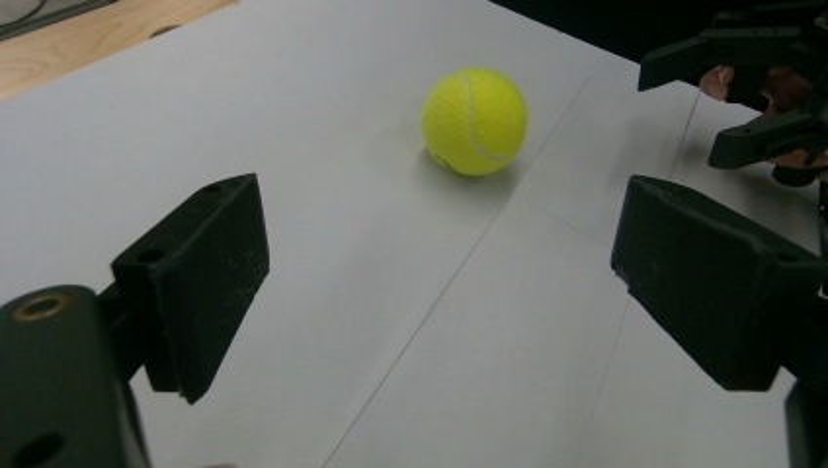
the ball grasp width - 2.5in.
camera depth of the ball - 9.6in.
